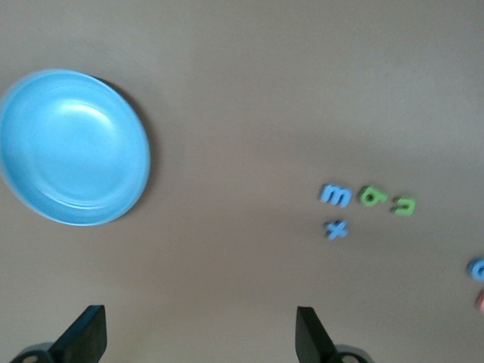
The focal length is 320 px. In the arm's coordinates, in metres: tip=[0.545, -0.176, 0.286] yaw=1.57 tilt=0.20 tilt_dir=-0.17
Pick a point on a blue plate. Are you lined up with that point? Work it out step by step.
Blue plate: at (71, 149)
Going straight down, the gripper lands at: (220, 188)
Error right in the picture ≈ -0.197 m
Error up in the picture ≈ 0.057 m
Picture right, in the arm's axes = (cos(yaw), sin(yaw)) = (cos(1.57), sin(1.57)) = (0.001, 1.000)
Picture up, in the arm's axes = (-sin(yaw), cos(yaw)) = (-1.000, 0.001)
Move = error right * picture right + error up * picture up = -0.197 * (0.001, 1.000) + 0.057 * (-1.000, 0.001) = (-0.057, -0.197) m
Target = tip + move = (0.545, -0.176) + (-0.057, -0.197) = (0.488, -0.373) m
Distance to move = sqrt((-0.057)^2 + (-0.197)^2) = 0.205 m
Lined up (within 0.02 m)? 0.205 >= 0.02, so no
